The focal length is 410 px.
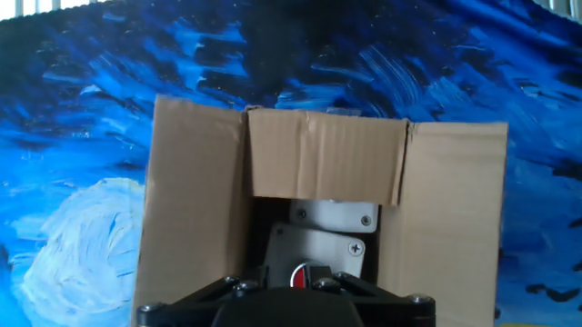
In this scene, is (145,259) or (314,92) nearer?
(145,259)

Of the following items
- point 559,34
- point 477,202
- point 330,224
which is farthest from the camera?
point 559,34

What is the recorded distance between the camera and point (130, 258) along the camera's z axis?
1.326ft

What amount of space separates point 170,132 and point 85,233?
0.223m

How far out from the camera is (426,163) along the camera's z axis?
259 mm

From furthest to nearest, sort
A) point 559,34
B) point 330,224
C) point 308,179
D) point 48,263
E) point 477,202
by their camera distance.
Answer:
point 48,263 > point 559,34 > point 330,224 > point 308,179 > point 477,202

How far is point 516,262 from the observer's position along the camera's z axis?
38.7 centimetres

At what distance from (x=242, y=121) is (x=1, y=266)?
322mm

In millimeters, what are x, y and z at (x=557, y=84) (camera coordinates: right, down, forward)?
(253, -72, 394)

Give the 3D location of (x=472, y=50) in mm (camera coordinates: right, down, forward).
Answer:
(174, -106, 401)

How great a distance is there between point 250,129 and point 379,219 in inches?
5.21

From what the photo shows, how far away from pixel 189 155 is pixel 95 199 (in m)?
0.209

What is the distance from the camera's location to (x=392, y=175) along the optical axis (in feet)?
0.881

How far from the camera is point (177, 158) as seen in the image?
0.252m

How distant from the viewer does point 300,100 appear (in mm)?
407

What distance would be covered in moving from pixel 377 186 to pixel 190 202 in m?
0.120

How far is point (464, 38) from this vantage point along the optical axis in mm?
402

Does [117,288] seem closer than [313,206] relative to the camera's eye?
No

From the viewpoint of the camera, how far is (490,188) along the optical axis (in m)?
0.237

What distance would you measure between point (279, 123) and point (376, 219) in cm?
11.3

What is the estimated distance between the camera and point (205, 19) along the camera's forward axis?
16.37 inches

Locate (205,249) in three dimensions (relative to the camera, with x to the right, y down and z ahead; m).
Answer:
(-0.053, 0.055, 0.252)

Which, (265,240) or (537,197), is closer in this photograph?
(265,240)
